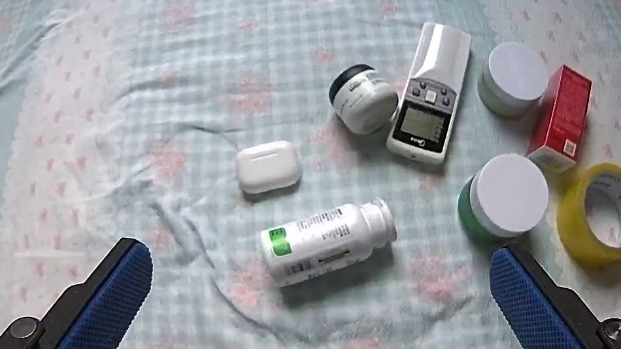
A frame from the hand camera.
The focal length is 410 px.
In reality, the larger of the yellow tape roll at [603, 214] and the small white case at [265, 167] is the yellow tape roll.
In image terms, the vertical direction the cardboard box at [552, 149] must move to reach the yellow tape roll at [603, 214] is down.
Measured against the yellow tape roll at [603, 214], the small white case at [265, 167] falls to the left in the image.
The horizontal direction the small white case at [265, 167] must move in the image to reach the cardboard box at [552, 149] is right.
